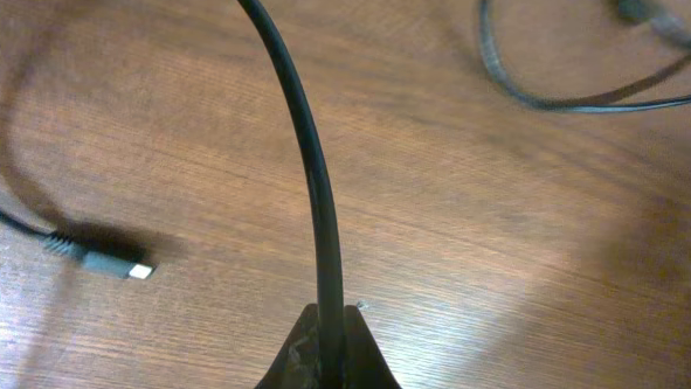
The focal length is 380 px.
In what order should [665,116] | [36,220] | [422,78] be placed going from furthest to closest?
[665,116] > [422,78] > [36,220]

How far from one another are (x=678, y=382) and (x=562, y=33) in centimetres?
26.3

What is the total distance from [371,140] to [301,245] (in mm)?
75

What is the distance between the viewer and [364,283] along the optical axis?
0.752ft

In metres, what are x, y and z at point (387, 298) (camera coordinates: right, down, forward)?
(0.026, 0.063, 0.232)

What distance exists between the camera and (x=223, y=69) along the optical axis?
0.213m

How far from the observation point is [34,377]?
0.193 metres

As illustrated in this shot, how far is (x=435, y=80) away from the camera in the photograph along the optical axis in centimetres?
23.9

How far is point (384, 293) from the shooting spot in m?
0.232

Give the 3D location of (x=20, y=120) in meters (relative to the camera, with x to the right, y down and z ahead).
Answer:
(-0.169, -0.038, 0.192)

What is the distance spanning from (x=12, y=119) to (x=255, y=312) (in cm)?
16.3

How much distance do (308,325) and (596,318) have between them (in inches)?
10.39

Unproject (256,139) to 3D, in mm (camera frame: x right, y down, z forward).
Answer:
(-51, -31, 216)

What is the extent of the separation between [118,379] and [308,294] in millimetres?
110

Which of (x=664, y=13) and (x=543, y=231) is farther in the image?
(x=664, y=13)

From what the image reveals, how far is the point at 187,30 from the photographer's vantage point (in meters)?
0.209

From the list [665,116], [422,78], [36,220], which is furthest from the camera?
[665,116]

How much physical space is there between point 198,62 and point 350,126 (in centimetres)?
9.3

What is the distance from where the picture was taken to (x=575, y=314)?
26.0 cm

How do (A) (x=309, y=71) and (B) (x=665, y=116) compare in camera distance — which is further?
(B) (x=665, y=116)

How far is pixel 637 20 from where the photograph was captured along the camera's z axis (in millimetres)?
270

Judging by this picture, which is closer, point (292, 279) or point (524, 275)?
point (292, 279)

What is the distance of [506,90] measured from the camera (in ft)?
0.816
